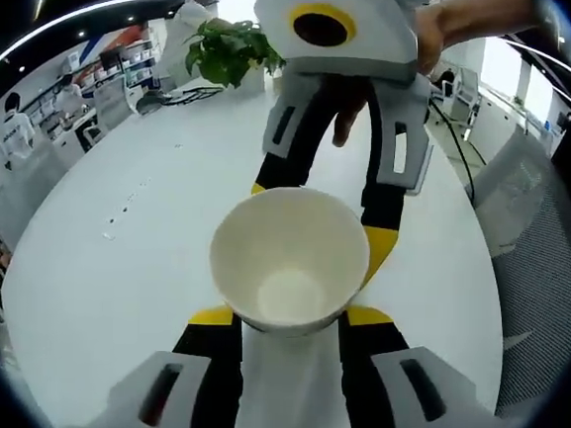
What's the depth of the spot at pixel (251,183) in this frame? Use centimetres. 31 cm
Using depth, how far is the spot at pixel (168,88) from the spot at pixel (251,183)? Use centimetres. 143 cm
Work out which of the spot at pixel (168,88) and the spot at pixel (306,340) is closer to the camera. The spot at pixel (306,340)
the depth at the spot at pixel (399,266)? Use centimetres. 21 cm
